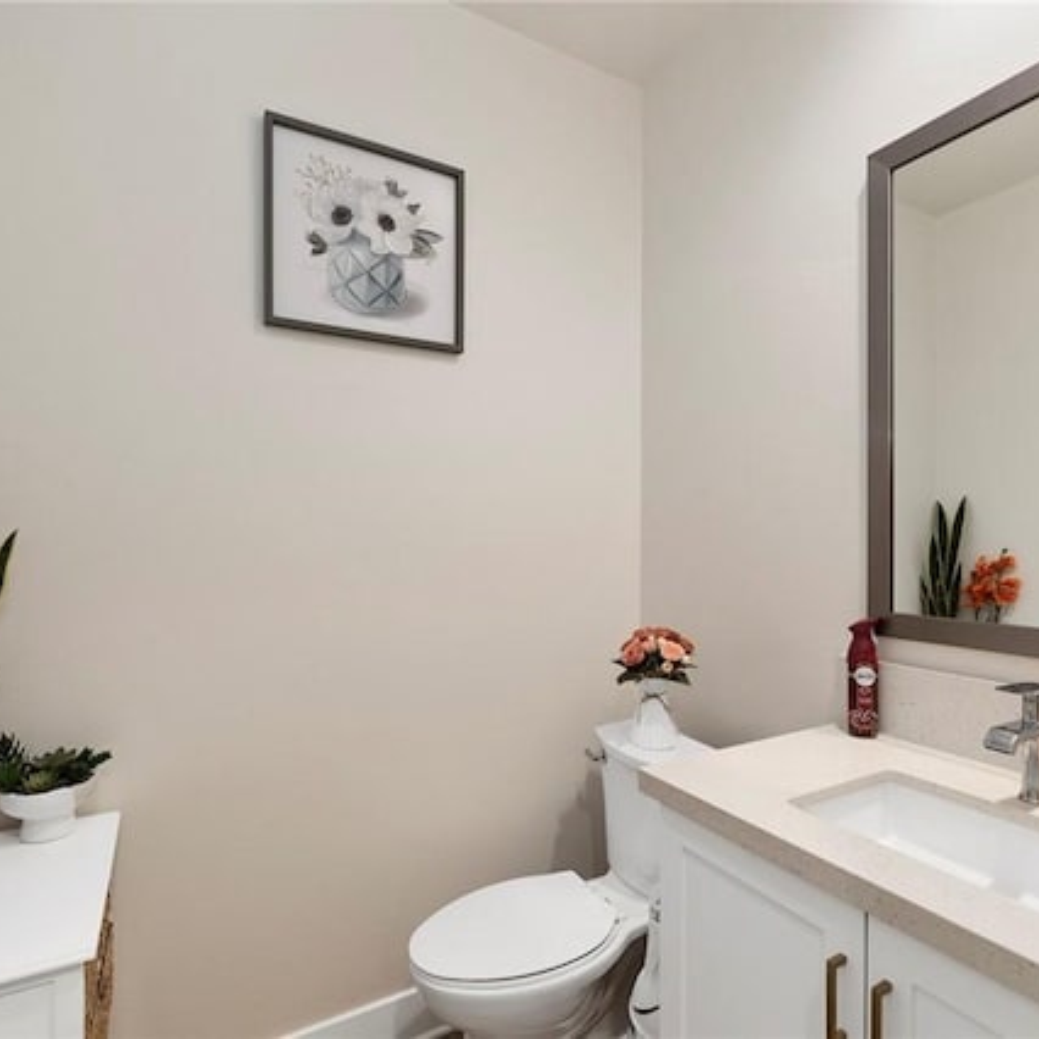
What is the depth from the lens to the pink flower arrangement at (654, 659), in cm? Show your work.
Edge pixels: (613, 659), (694, 659)
Physical size across the line of sight ≈ 19.0 cm
Size in pixels = 694 − 613 = 81 px
Focal length ≈ 710 px
Depth = focal length × physical size ÷ size in pixels = 710 × 19.0 ÷ 81 = 166.5 cm
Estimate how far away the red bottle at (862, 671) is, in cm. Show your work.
Edge pixels: (863, 619), (862, 738)
Physical size across the line of sight ≈ 23.4 cm
Size in pixels = √((863 − 862)² + (738 − 619)²) = 119 px
Depth = focal length × physical size ÷ size in pixels = 710 × 23.4 ÷ 119 = 139.6 cm
